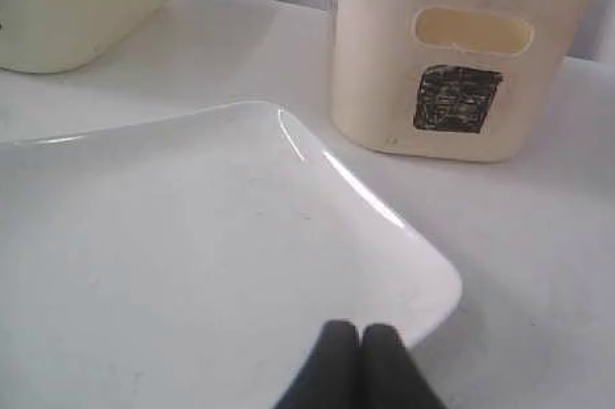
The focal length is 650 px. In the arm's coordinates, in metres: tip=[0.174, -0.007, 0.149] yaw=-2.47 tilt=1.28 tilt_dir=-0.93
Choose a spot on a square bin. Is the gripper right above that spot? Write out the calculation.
Square bin: at (462, 28)
Going straight down, the gripper lands: below the image
Gap right in the image ≈ 0.082 m
Gap up in the image ≈ 0.356 m
Image right, in the arm's axes = (cos(yaw), sin(yaw)) = (cos(-2.47), sin(-2.47)) = (-0.783, -0.622)
Image up, in the arm's axes = (-sin(yaw), cos(yaw)) = (0.622, -0.783)
Move = gap right × image right + gap up × image up = 0.082 × (-0.783, -0.622) + 0.356 × (0.622, -0.783) = (0.157, -0.330) m
Target = tip + move = (0.174, -0.007) + (0.157, -0.330) = (0.331, -0.337) m
Distance to move = √(0.157² + (-0.330)²) = 0.365 m
Lined up (within 0.02 m)? 0.365 ≥ 0.02, so no
